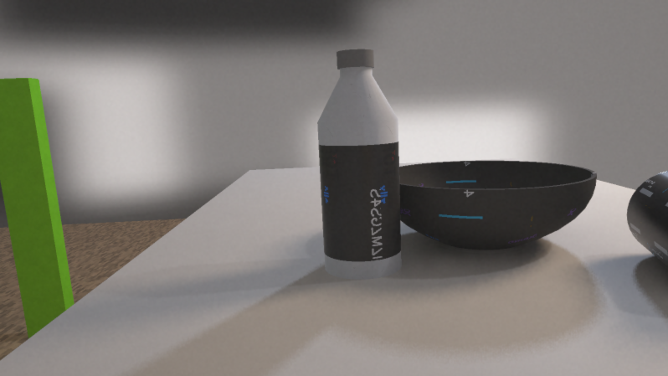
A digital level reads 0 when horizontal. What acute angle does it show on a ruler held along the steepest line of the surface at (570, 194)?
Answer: 84 deg.
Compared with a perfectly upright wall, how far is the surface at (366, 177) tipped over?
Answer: 0 deg.
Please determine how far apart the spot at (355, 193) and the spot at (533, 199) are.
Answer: 14.3 cm.
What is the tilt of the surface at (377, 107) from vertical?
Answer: 30 deg.
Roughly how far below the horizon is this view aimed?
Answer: 9 deg.
